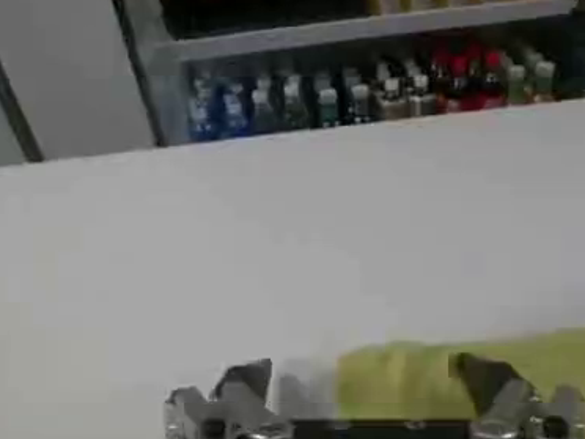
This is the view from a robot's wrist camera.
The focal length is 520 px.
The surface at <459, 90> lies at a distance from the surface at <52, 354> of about 1083 mm.
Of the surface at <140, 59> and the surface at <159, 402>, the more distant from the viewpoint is the surface at <140, 59>.
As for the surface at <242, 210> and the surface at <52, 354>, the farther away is the surface at <242, 210>.
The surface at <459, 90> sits 1164 mm from the camera.
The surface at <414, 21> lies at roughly 1072 mm from the camera.
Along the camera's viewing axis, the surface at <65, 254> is 361 mm out.
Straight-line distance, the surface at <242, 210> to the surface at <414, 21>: 853 mm.
